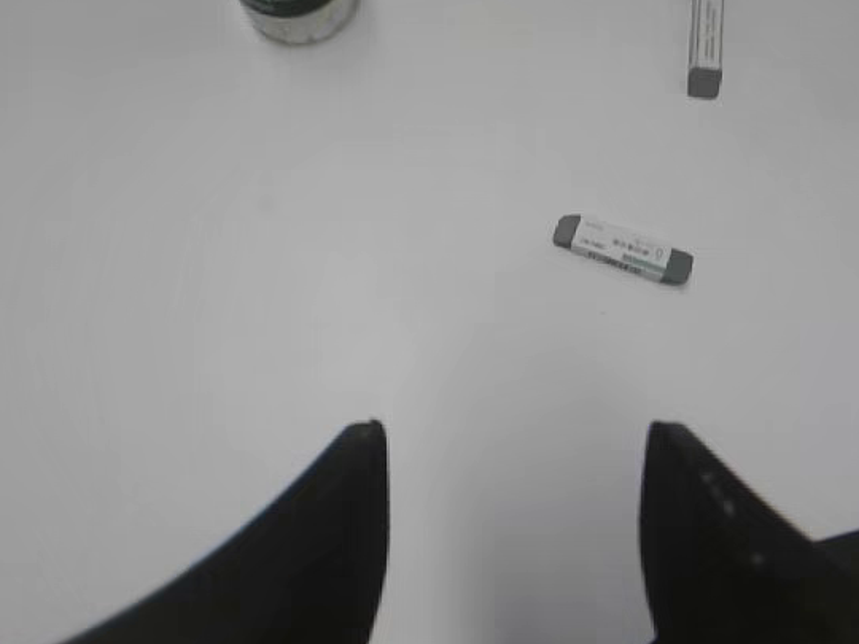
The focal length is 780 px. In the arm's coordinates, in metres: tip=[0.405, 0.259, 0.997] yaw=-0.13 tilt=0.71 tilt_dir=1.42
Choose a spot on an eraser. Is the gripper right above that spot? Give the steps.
Eraser: pixel (622, 250)
Spot straight below the gripper: (495, 533)
Offset right in the picture ≈ 0.057 m
Offset up in the picture ≈ 0.124 m
Picture right, in the arm's axes = (cos(yaw), sin(yaw)) = (cos(-0.13), sin(-0.13)) = (0.992, -0.130)
Picture up, in the arm's axes = (-sin(yaw), cos(yaw)) = (0.130, 0.992)
Move = offset right · picture right + offset up · picture up = 0.057 · (0.992, -0.130) + 0.124 · (0.130, 0.992) = (0.073, 0.116) m
Goal = tip + move = (0.405, 0.259) + (0.073, 0.116) = (0.478, 0.375) m
Length of the move = √(0.073² + 0.116²) = 0.137 m
Lined up (within 0.02 m)? 0.137 ≥ 0.02, so no
